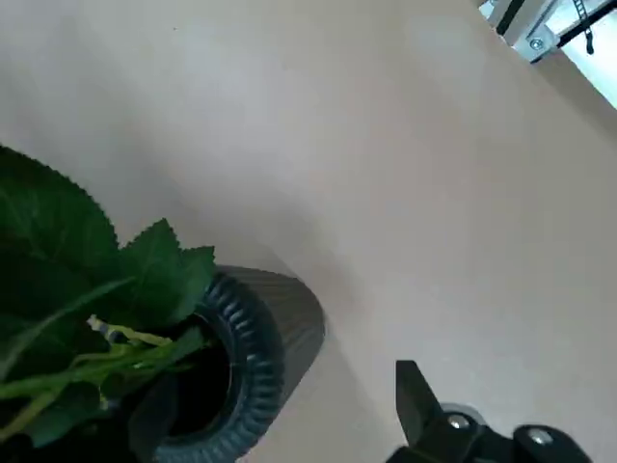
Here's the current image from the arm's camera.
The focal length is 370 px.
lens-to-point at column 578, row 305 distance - 32.2 centimetres
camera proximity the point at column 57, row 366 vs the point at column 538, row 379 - the point at column 57, row 366
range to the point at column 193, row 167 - 38.4 centimetres
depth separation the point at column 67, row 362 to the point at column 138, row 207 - 25.5 centimetres
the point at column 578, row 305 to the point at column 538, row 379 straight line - 7.4 centimetres
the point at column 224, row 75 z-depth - 39.5 centimetres
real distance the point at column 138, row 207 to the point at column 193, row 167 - 7.1 centimetres
